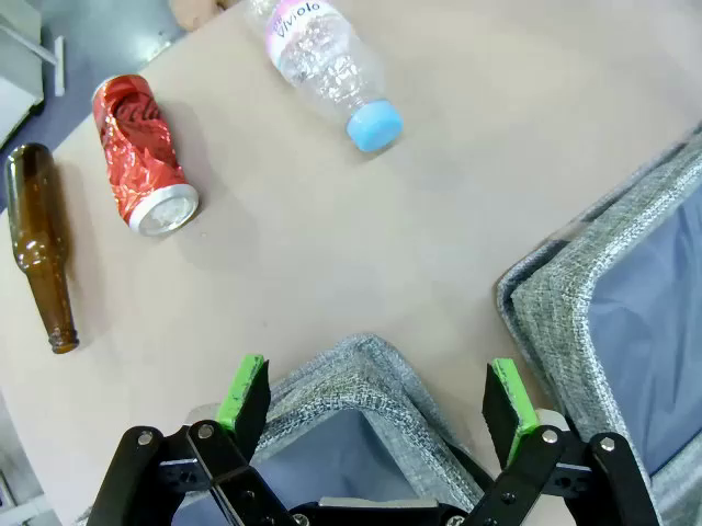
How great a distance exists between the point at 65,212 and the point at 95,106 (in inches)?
4.43

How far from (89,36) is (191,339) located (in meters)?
1.952

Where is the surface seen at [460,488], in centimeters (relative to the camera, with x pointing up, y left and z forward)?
(-8.2, -4.1, 12.9)

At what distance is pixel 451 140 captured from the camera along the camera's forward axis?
250 mm

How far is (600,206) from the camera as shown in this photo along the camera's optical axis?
0.752 feet

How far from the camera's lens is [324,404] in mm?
136

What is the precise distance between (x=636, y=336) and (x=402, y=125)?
0.672ft

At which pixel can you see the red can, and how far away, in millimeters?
(144, 155), 232 millimeters

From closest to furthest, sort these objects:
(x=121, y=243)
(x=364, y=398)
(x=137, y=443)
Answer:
(x=137, y=443), (x=364, y=398), (x=121, y=243)

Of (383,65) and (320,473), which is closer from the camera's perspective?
(320,473)

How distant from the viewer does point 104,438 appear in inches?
10.58

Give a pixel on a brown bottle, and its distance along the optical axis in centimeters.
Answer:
(40, 244), 25.4 centimeters

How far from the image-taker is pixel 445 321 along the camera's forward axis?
23.9 centimetres

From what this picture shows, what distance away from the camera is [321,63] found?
233 millimetres

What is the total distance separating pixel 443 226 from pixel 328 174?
8.3 centimetres

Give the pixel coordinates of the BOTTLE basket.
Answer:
[351, 377]

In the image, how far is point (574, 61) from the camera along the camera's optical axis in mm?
241

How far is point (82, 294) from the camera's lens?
284 mm

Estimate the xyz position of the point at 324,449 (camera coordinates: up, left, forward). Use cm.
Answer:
(-11.4, 1.7, 23.4)

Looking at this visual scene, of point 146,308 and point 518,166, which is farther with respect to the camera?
point 146,308

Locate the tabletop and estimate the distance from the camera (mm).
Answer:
(461, 186), 246 mm
